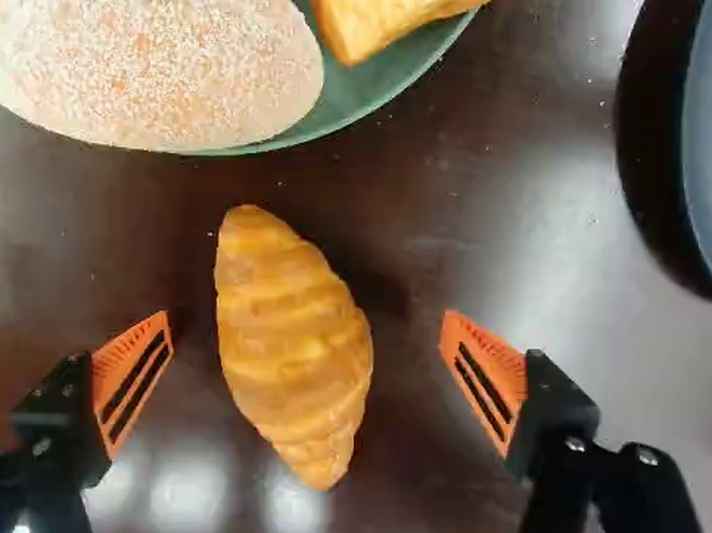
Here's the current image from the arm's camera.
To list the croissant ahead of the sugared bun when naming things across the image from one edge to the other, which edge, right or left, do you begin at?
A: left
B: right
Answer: B: right
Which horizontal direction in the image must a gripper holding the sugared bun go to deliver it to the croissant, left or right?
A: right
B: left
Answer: A: right
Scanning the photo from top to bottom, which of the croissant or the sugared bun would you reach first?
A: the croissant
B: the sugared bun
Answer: B: the sugared bun
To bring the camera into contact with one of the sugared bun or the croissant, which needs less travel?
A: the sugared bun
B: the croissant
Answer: A: the sugared bun
